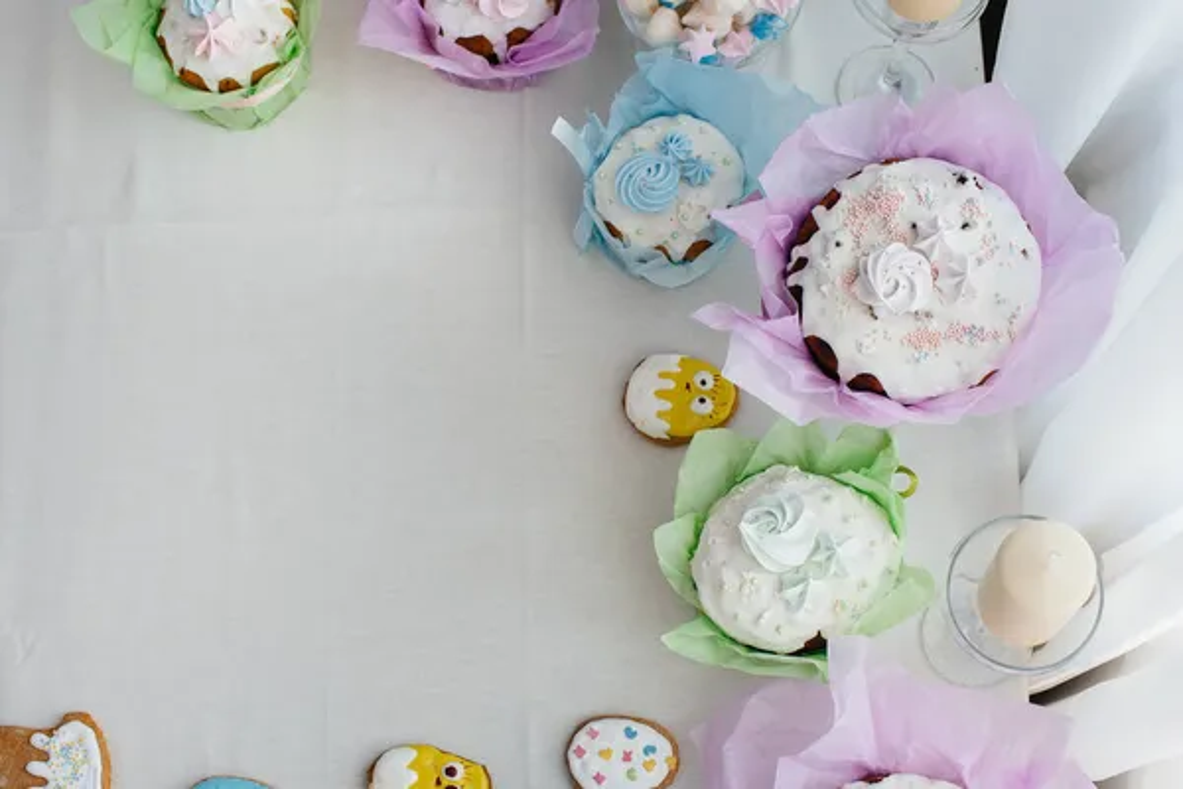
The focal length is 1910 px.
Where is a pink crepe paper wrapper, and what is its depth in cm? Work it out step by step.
Pixel: (951, 141)
Endpoints: (698, 314), (1109, 219)
Apparent size = √((1109 − 698)² + (314 − 219)²) = 422 px
True size ≈ 23.1 cm
Distance = focal length × true size / apparent size = 1910 × 23.1 / 422 = 104.6 cm
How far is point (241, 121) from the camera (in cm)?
126.1
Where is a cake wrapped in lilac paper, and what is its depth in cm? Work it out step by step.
Pixel: (917, 267)
Endpoints: (696, 314), (1111, 223)
Apparent size = √((1111 − 696)² + (314 − 223)²) = 425 px
True size ≈ 23.1 cm
Distance = focal length × true size / apparent size = 1910 × 23.1 / 425 = 103.8 cm
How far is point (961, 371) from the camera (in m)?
1.03
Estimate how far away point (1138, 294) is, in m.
1.06
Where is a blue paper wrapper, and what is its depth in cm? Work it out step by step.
Pixel: (704, 101)
Endpoints: (578, 245), (760, 75)
Apparent size = √((760 − 578)² + (245 − 75)²) = 249 px
True size ≈ 15.3 cm
Distance = focal length × true size / apparent size = 1910 × 15.3 / 249 = 117.4 cm
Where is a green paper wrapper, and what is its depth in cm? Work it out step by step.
Pixel: (746, 462)
Endpoints: (663, 638), (888, 432)
Apparent size = √((888 − 663)² + (638 − 432)²) = 305 px
True size ≈ 17.9 cm
Distance = focal length × true size / apparent size = 1910 × 17.9 / 305 = 112.1 cm
